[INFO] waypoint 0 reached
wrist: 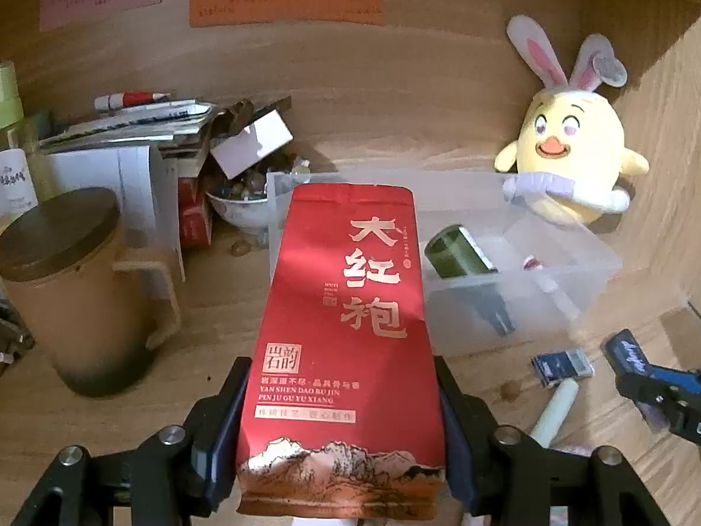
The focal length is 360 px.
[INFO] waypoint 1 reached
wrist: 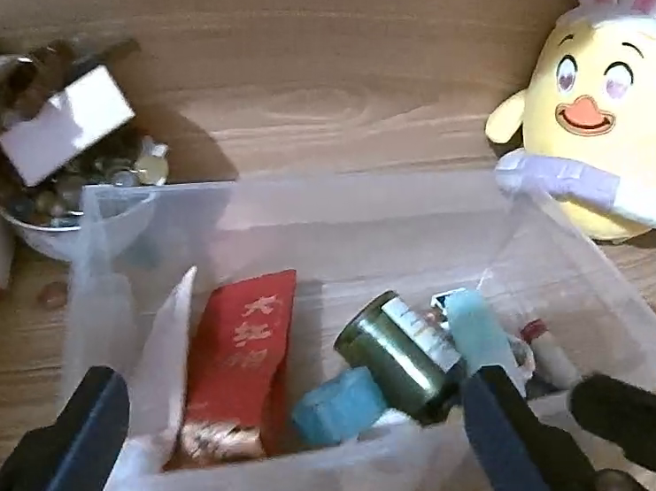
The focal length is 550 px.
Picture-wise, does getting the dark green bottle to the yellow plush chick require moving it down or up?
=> up
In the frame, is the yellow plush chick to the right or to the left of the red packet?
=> right
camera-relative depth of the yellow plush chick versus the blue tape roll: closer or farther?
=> farther
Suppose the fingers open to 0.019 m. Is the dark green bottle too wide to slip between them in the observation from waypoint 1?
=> yes
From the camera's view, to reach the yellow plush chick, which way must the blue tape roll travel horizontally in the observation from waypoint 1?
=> right
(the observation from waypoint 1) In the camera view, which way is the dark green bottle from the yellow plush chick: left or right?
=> left
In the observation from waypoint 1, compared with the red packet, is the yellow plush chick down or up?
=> up
